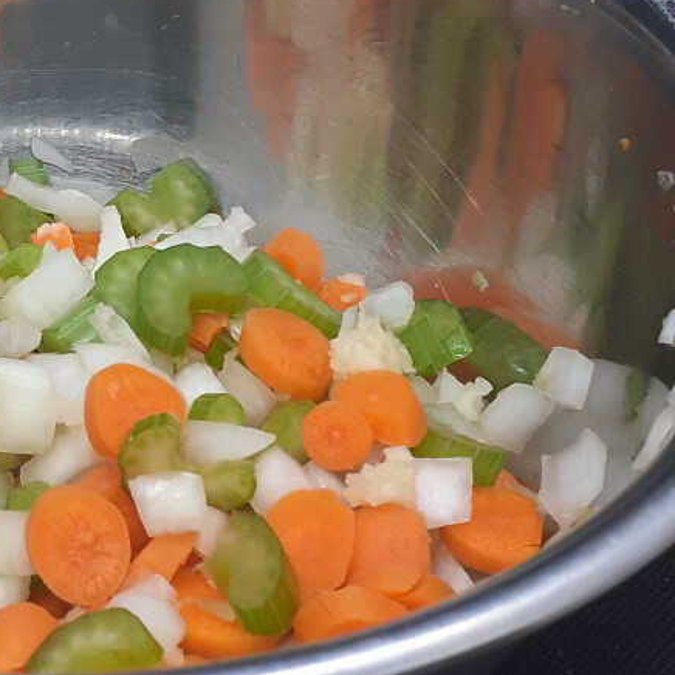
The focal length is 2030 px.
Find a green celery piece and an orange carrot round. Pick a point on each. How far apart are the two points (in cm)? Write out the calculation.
Green celery piece: pixel (98, 646), depth ≈ 33.9 cm
Orange carrot round: pixel (78, 544), depth ≈ 36.7 cm
Offset across the image ≈ 1.3 cm
Depth offset = 36.7 - 33.9 = 2.8 cm
Total distance = sqrt(offset across the image^2 + depth offset^2) = sqrt(1.3^2 + 2.8^2) = 3.1 cm
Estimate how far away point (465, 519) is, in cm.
38.4
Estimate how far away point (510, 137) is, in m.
0.437
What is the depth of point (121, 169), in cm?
48.8
